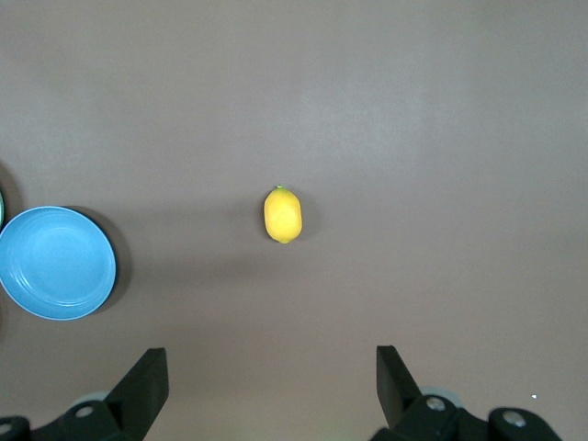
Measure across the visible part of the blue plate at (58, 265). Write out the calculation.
Real size ≈ 19.4 cm
Edge pixels: (57, 207), (57, 319)
Size in pixels = 319 - 207 = 112 px
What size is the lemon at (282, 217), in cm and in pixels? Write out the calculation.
Real size ≈ 9.1 cm
Edge pixels: (280, 185), (285, 242)
Size in pixels = √((285 - 280)² + (242 - 185)²) = 57 px
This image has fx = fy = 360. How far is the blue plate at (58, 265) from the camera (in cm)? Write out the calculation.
Depth = focal length · real size / size in pixels = 360 · 19.4 / 112 = 62.4 cm
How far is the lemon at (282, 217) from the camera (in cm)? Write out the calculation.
Depth = focal length · real size / size in pixels = 360 · 9.1 / 57 = 57.5 cm
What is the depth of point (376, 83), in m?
0.571
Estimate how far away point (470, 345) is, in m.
0.647
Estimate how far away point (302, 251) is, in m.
0.615
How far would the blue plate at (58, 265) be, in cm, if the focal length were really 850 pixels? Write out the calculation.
Depth = focal length · real size / size in pixels = 850 · 19.4 / 112 = 147.2 cm
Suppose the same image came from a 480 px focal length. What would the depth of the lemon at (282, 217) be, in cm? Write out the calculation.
Depth = focal length · real size / size in pixels = 480 · 9.1 / 57 = 76.6 cm
